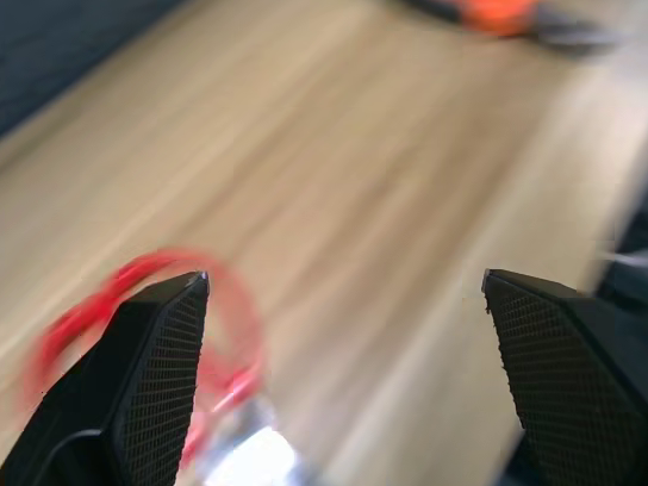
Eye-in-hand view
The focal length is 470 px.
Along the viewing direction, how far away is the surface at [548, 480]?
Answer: 85mm
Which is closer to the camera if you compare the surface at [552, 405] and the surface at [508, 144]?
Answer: the surface at [552, 405]
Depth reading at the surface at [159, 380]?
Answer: 71mm
